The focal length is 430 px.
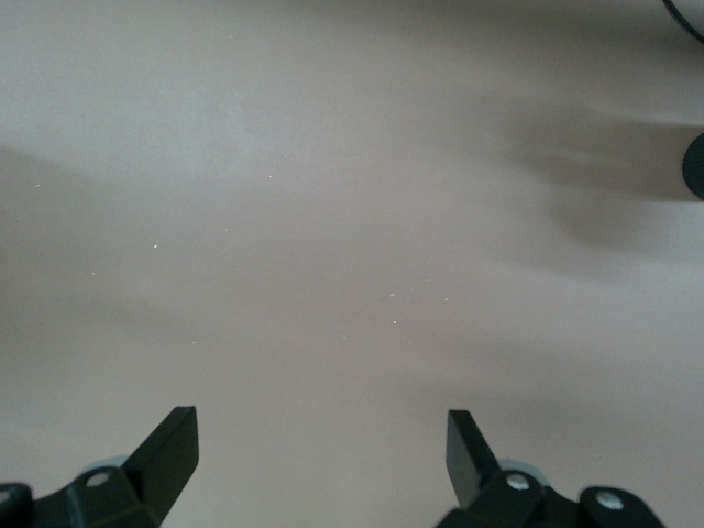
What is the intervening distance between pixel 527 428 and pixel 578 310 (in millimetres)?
181

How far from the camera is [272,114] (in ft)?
1.887

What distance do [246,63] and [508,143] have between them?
1.202 ft

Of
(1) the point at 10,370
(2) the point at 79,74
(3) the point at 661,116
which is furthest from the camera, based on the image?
(1) the point at 10,370

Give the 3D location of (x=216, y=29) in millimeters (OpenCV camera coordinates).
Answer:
(-187, -319, 568)

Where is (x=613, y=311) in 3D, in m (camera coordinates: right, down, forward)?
(0.352, 0.063, 0.575)

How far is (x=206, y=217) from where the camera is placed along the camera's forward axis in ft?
1.953

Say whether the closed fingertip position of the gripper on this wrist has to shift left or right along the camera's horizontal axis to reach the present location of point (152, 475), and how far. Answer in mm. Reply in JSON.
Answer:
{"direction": "left", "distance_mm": 45}

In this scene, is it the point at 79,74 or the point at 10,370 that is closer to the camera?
the point at 79,74

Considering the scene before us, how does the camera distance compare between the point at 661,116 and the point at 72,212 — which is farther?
the point at 72,212

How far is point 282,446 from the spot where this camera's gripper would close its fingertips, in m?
0.514

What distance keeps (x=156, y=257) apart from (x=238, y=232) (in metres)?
0.125

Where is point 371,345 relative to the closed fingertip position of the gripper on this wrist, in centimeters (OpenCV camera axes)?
(3.4, 5.3, 43.6)

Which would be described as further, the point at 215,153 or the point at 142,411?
the point at 142,411

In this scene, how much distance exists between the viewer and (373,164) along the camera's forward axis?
0.574m

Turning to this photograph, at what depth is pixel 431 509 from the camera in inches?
24.47

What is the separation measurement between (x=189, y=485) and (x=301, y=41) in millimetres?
663

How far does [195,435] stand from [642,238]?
2.004ft

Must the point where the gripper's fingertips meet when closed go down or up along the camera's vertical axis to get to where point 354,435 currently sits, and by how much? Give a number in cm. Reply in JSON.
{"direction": "down", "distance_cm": 18.6}

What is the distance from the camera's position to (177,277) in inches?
23.90

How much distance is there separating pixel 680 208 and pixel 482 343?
12.37 inches

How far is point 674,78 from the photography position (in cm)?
54.1

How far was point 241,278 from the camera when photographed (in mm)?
601

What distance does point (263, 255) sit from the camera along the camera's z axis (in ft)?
1.955

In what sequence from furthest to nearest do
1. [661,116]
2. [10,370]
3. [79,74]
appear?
[10,370]
[79,74]
[661,116]

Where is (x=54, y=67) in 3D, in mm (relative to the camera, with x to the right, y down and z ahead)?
(-418, -276, 586)

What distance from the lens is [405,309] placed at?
0.592 m
